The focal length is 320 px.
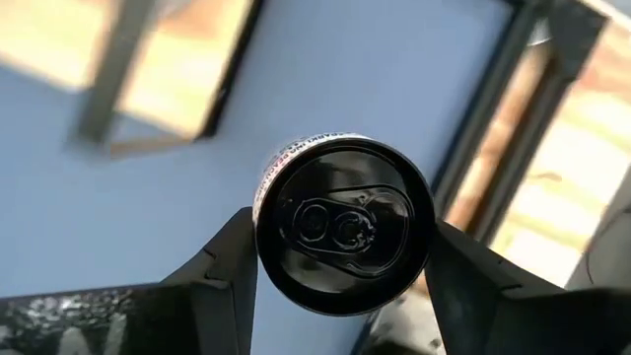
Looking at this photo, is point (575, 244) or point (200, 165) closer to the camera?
point (200, 165)

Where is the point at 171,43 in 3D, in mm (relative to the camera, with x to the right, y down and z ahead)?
(-98, -90, 209)

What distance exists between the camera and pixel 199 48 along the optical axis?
21.2 cm

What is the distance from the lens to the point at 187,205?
10.72 inches

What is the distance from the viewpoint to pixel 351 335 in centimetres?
30.3

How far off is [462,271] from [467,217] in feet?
0.763

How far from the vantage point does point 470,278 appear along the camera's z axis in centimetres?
7.4

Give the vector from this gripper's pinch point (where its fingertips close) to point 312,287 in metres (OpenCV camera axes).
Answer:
(-0.013, 0.014, -0.014)

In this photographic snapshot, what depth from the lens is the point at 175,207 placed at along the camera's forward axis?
0.272 meters

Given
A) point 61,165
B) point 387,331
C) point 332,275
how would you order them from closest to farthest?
point 332,275, point 61,165, point 387,331

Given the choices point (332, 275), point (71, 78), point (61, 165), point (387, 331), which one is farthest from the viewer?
point (387, 331)

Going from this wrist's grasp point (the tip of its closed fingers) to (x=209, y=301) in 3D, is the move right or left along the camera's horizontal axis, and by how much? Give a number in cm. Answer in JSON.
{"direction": "left", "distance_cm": 2.9}

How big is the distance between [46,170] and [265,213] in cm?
26.5

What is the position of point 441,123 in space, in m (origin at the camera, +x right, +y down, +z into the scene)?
(0.109, -0.050, 0.285)

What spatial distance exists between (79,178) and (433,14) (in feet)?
1.075

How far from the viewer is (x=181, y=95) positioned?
21.6cm

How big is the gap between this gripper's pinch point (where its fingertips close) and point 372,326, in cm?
23.0

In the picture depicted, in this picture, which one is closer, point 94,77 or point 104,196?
point 94,77

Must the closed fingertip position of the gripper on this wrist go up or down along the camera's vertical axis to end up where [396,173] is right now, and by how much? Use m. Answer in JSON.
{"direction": "up", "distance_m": 0.020}

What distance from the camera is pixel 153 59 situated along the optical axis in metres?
0.210

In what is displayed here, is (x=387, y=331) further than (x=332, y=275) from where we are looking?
Yes

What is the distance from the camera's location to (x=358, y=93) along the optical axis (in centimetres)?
27.3

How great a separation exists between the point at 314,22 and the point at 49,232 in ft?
0.924

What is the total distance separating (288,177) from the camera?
0.093 m

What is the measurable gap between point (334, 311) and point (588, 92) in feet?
1.073

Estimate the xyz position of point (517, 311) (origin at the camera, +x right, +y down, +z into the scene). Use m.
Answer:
(0.038, 0.025, 0.060)

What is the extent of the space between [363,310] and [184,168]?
0.718 ft
